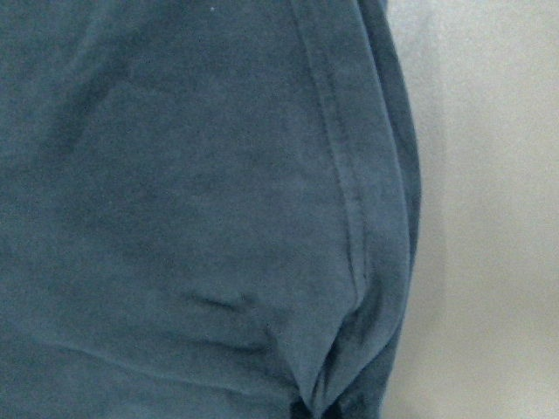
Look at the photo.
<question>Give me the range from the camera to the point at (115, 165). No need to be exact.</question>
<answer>Around 16 centimetres.</answer>
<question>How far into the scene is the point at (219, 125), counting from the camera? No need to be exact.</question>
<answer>The point at (219, 125) sits about 15 centimetres away.</answer>
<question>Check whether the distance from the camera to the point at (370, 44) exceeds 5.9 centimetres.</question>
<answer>Yes</answer>
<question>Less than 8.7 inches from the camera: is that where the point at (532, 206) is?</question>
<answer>Yes</answer>
